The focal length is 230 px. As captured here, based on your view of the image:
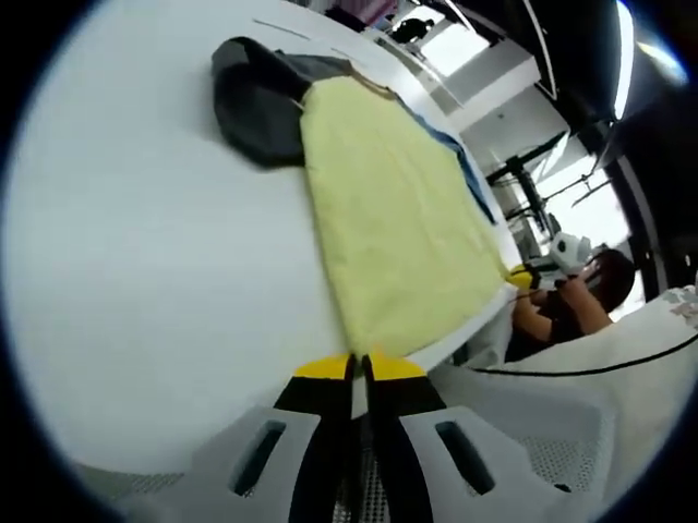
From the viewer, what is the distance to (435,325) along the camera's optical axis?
7.31 inches

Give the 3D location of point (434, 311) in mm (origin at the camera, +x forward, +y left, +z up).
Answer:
(190, -66, -46)

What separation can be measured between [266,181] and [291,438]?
0.14 meters

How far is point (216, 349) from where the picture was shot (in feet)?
0.28

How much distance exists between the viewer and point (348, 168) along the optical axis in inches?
7.45

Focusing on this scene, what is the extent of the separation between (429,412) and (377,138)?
0.27 metres

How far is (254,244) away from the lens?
12.1 centimetres

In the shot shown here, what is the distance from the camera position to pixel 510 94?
271.1 cm

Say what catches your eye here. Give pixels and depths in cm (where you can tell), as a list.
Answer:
- white table [142,271]
- pale yellow garment [393,218]: 20.0 cm
- dark grey sleeve [256,105]: 14.7 cm
- blue sleeve [471,180]: 46.9 cm

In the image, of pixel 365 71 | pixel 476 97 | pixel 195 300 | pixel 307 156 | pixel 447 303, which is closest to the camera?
pixel 195 300

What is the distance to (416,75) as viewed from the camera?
2.13 meters

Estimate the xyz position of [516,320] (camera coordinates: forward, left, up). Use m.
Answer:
(0.668, -0.567, -0.226)

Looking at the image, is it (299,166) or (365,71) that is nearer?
(299,166)

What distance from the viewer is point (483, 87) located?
8.714ft

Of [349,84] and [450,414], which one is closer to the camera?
[450,414]

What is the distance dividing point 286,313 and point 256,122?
0.14 meters

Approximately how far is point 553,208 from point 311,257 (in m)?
3.85

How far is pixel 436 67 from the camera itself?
3350mm
